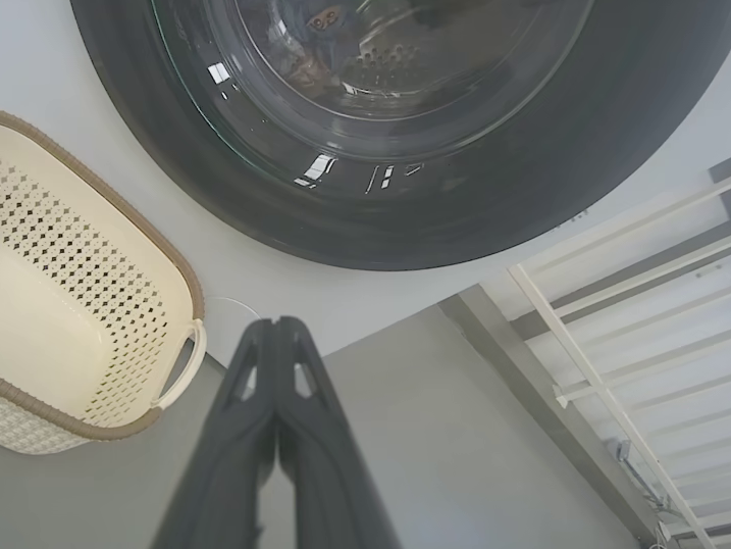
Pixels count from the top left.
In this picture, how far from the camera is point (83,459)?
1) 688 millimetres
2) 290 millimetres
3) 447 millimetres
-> 3
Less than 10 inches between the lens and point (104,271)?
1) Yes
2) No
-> 2
